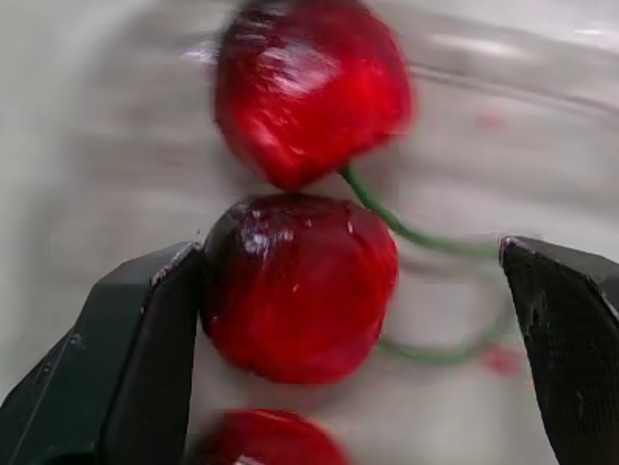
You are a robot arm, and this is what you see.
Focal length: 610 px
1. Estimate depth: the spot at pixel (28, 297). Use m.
0.106 m
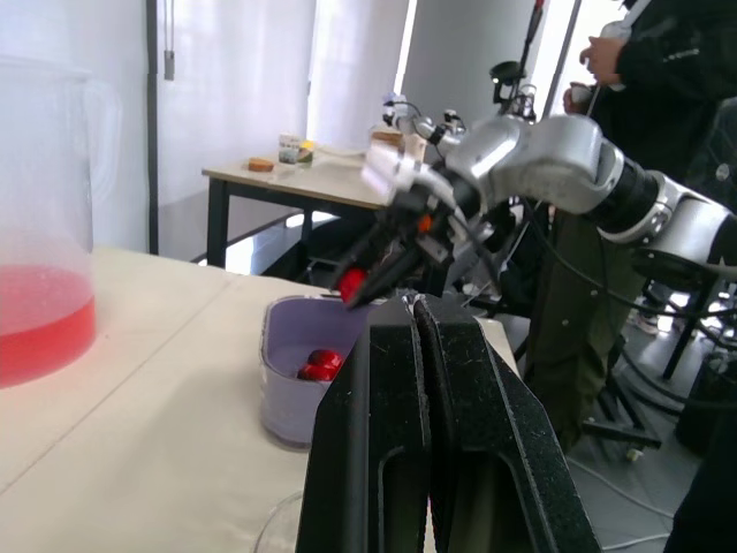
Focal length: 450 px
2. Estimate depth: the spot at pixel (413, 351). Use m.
0.070 m
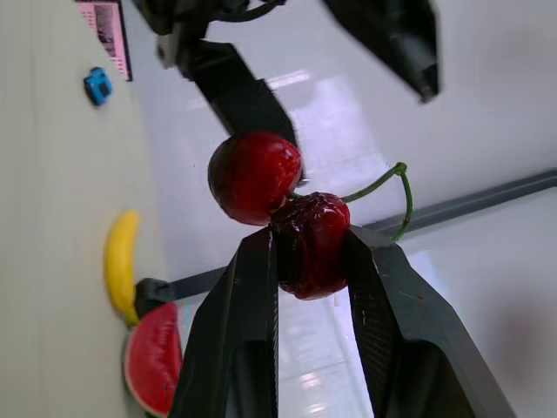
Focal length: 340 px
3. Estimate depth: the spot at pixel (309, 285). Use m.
0.088 m
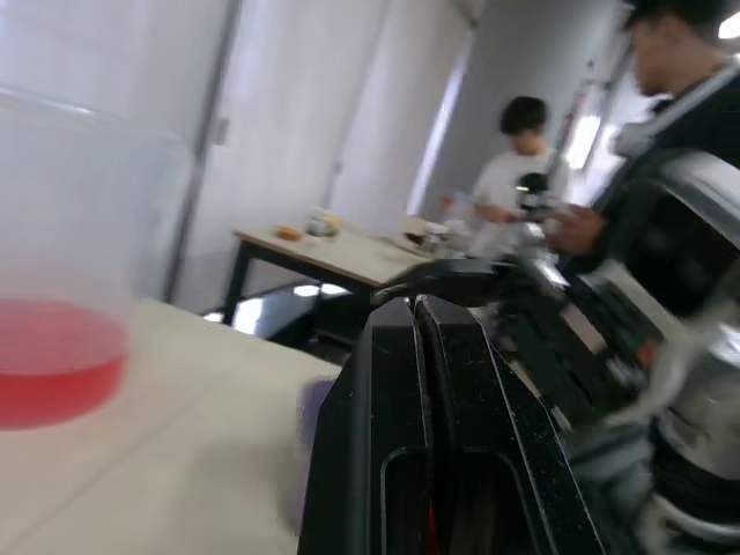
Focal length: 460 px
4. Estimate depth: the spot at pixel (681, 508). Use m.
0.241 m
